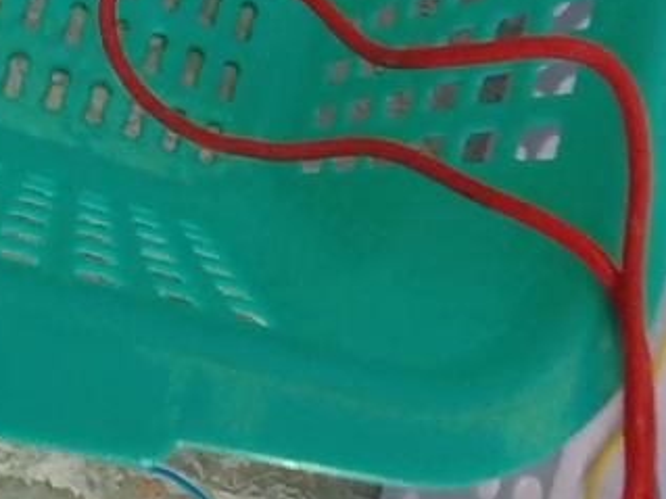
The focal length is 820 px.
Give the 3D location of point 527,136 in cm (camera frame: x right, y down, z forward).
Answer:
(3.1, -1.8, 13.4)

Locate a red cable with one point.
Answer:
(378, 140)

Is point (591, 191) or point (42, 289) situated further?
point (591, 191)

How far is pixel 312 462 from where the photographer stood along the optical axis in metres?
0.097

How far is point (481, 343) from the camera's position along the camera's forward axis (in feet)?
0.379

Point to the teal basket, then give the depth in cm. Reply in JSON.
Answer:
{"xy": [86, 301], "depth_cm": 9.1}

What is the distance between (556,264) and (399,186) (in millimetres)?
48

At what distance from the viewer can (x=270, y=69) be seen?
0.201m

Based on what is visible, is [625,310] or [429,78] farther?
[429,78]

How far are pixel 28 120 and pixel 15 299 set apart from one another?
108 millimetres

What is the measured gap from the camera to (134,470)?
0.630ft

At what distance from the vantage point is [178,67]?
0.194m

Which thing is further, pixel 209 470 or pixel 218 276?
pixel 209 470

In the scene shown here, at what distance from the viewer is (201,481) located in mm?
197

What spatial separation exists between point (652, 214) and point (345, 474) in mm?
56

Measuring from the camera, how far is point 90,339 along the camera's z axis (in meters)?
0.088

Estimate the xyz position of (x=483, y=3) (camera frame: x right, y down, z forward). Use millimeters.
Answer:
(28, -45, 155)

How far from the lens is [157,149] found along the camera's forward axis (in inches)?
7.59

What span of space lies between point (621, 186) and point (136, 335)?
0.068 m
